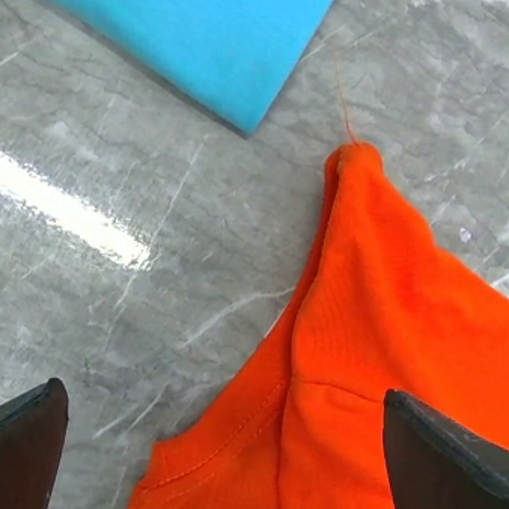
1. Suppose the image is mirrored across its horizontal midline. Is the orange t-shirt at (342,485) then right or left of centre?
right
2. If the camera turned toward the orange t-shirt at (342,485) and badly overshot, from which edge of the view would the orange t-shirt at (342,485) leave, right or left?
left
